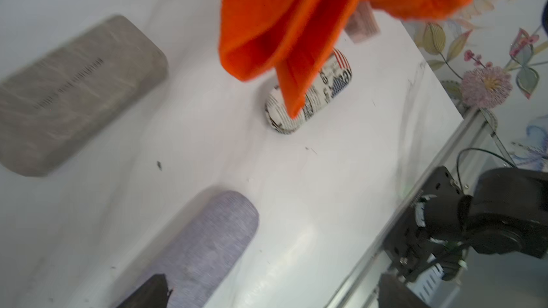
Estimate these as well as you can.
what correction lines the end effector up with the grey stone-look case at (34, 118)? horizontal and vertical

Left by 203 mm and up by 37 mm

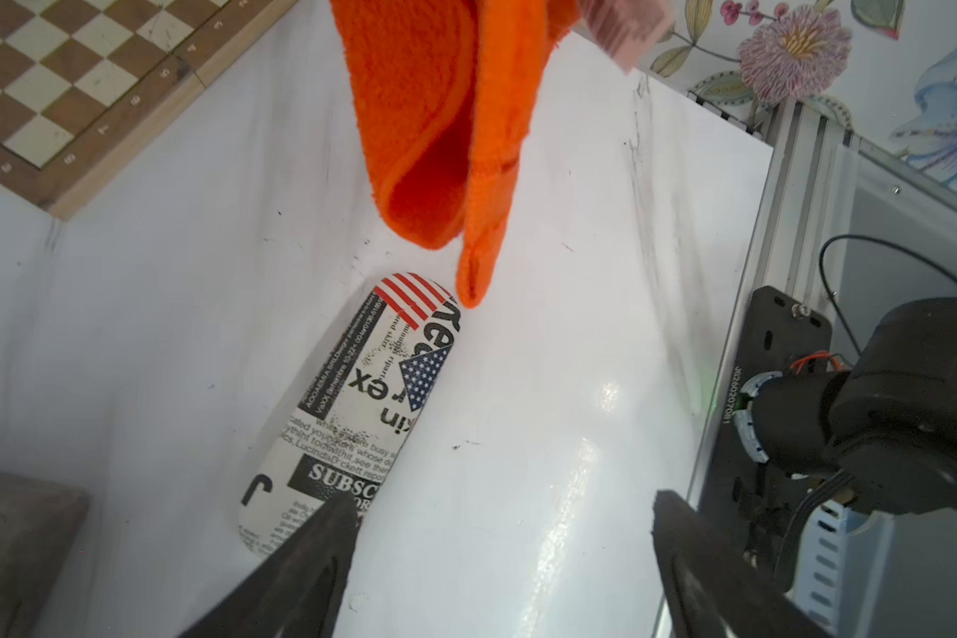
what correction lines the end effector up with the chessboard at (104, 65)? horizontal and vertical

Left by 264 mm and up by 117 mm

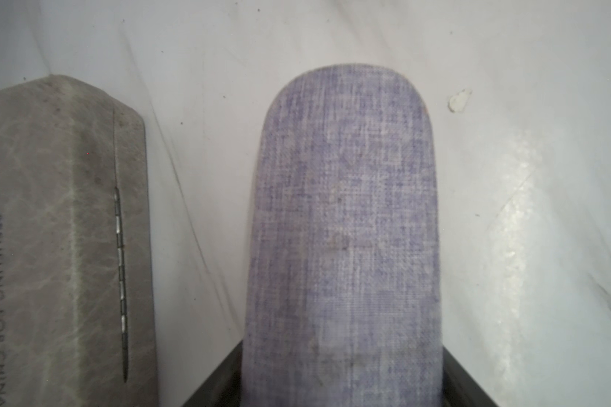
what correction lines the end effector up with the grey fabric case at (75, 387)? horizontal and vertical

Left by 93 mm and down by 2 mm

